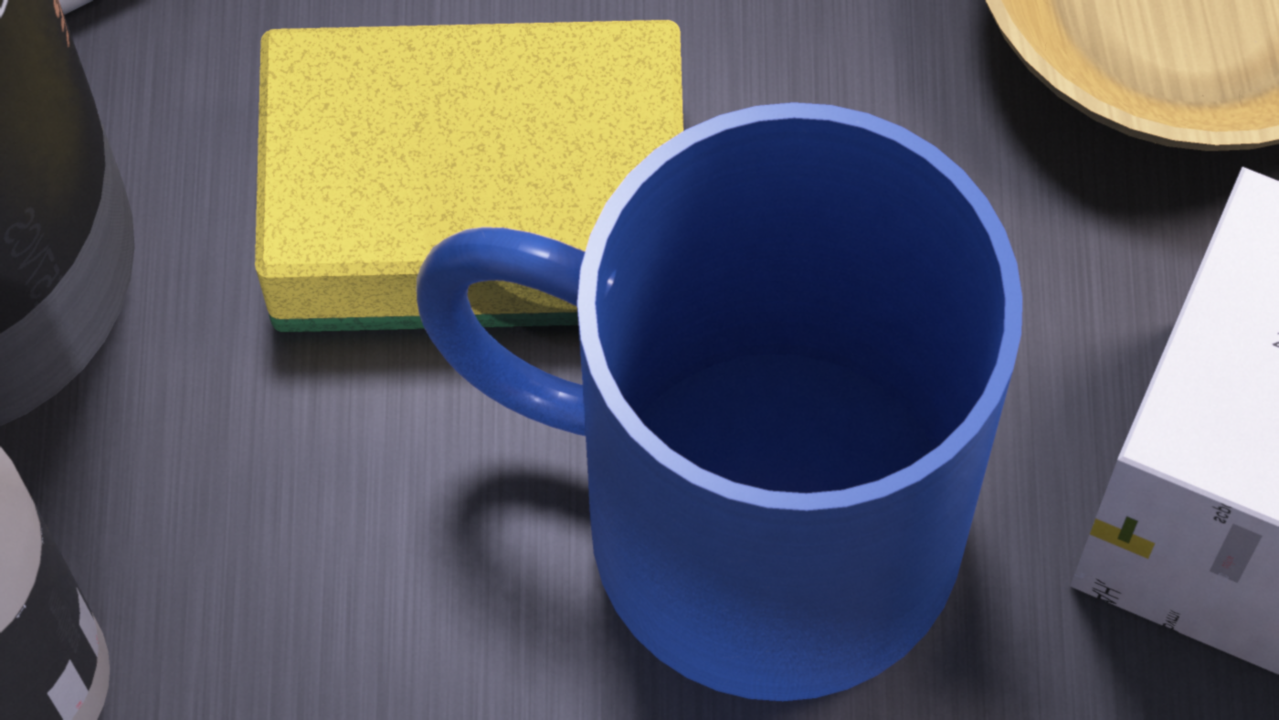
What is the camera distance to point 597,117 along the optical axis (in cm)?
66.2

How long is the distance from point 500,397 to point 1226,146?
0.16 m

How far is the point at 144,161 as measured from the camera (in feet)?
2.27

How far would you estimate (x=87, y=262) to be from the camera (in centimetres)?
64.8

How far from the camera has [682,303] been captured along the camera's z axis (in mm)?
631

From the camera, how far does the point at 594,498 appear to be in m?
0.62

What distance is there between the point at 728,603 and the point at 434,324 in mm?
80

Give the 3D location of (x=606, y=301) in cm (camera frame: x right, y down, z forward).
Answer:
(-0.6, -1.1, 58.1)

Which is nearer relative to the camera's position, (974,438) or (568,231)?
(974,438)

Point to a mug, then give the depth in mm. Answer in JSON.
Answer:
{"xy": [771, 374], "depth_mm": 669}

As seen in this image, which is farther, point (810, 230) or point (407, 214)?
point (407, 214)

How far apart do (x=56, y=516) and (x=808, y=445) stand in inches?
6.23

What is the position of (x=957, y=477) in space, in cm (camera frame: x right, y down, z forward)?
(5.6, 2.1, 56.0)

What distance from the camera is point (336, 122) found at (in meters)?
0.66

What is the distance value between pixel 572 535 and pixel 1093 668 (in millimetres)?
111

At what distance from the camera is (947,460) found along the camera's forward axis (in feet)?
1.78

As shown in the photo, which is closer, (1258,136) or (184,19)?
(1258,136)

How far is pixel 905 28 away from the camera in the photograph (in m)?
0.70
